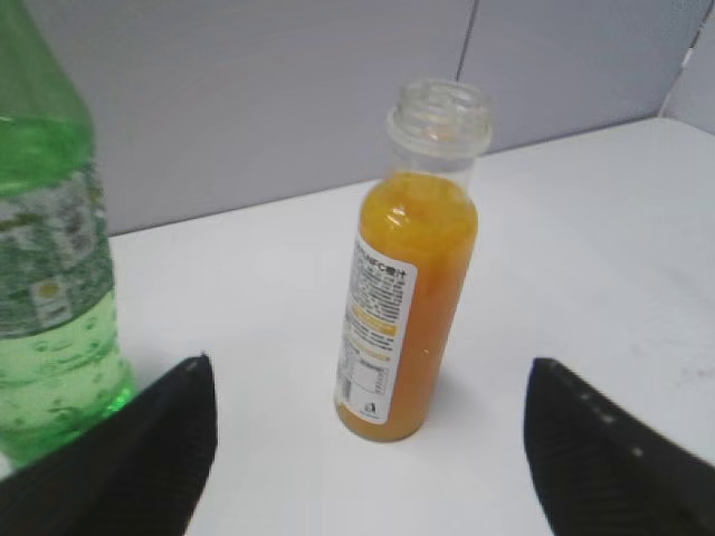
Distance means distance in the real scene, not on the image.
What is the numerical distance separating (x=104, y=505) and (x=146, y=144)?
1.207ft

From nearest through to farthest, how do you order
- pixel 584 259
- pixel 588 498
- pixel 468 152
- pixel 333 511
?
pixel 588 498, pixel 468 152, pixel 333 511, pixel 584 259

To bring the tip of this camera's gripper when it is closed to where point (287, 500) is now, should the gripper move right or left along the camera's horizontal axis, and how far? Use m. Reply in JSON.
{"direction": "left", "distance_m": 0.037}

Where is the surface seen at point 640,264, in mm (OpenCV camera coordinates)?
(229, 9, 453)

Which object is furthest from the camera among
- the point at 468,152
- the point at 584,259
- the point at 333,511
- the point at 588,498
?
the point at 584,259

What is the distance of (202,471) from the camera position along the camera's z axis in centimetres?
11.2

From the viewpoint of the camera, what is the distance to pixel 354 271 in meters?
0.246

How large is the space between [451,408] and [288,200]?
0.823ft

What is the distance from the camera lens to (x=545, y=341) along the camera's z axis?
370mm

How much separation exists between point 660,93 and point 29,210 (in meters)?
0.737

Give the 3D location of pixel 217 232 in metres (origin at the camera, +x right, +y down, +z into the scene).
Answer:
(-0.116, -0.016, 0.444)

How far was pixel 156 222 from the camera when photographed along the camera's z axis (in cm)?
44.1

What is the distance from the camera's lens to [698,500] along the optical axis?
0.068 m

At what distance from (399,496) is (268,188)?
287 millimetres

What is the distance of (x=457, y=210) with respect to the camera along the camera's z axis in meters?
0.223

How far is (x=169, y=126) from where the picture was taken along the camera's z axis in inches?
15.80

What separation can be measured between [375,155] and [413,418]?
0.941ft

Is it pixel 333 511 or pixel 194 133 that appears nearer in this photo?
pixel 333 511

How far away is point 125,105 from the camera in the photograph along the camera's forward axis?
0.379 m

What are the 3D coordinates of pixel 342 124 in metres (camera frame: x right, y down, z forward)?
(-0.016, -0.111, 0.476)

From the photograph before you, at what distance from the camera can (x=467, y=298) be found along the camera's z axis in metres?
0.400

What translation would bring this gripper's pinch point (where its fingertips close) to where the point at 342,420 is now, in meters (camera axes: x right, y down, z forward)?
(-0.012, 0.060, 0.184)

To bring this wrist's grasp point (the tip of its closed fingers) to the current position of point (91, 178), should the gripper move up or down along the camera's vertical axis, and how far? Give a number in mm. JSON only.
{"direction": "up", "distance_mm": 61}

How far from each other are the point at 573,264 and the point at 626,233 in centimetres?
8.0

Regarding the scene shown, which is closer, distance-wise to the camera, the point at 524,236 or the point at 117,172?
the point at 117,172

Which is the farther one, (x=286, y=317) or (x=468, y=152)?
(x=286, y=317)

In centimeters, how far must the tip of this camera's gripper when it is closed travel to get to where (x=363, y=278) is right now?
12.0
